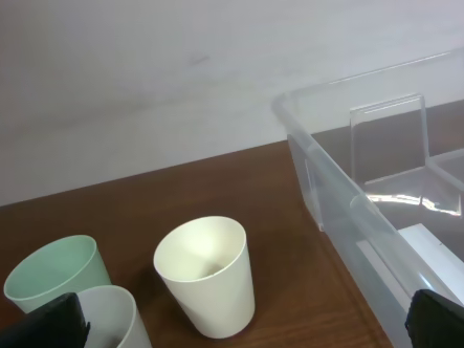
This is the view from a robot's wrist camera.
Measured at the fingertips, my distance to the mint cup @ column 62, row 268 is 29.9 centimetres.
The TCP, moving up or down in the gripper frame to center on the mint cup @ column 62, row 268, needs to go 14.1 centimetres down.
